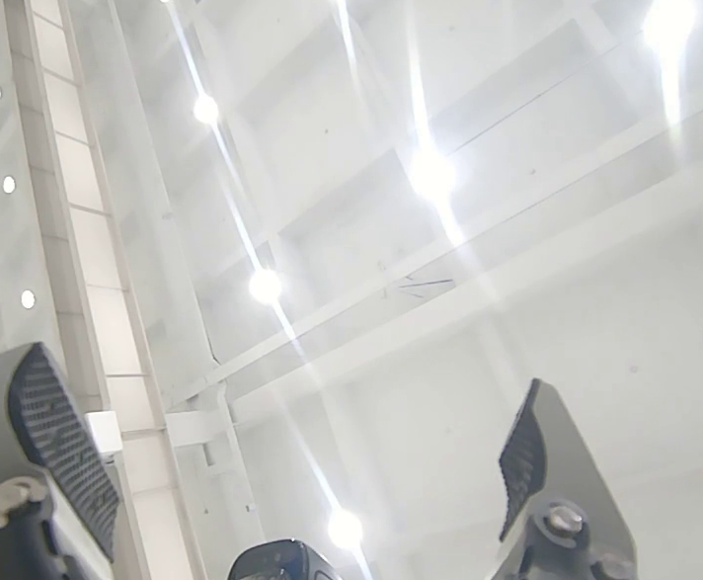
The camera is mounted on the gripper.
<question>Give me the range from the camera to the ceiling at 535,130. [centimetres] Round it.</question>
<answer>476 centimetres</answer>
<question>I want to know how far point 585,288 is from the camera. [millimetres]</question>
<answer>4230 millimetres</answer>
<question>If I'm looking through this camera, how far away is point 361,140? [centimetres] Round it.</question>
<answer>479 centimetres</answer>
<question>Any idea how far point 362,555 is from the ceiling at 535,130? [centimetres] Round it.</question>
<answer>437 centimetres</answer>
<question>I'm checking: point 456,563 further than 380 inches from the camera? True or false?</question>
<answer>false</answer>
